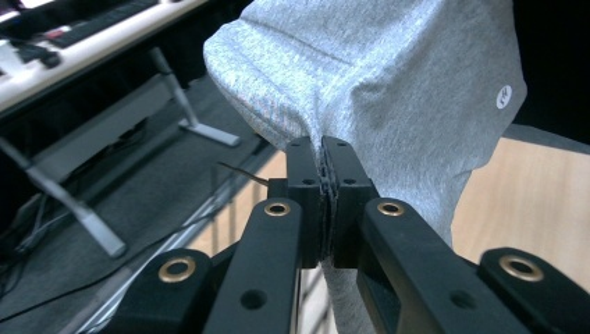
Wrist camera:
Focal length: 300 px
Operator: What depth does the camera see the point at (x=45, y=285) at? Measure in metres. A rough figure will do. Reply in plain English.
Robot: Roughly 1.3 m.
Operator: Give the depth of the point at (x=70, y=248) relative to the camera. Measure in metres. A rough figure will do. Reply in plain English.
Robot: Somewhere near 1.4 m.
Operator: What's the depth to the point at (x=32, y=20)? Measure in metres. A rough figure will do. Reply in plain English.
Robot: It's about 1.2 m away.
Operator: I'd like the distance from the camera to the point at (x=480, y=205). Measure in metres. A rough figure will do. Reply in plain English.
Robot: The point at (x=480, y=205) sits about 0.4 m away.
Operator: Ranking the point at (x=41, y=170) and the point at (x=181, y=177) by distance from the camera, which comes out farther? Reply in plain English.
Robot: The point at (x=181, y=177) is more distant.
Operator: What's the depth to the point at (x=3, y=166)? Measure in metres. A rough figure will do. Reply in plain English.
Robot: Maybe 1.5 m.
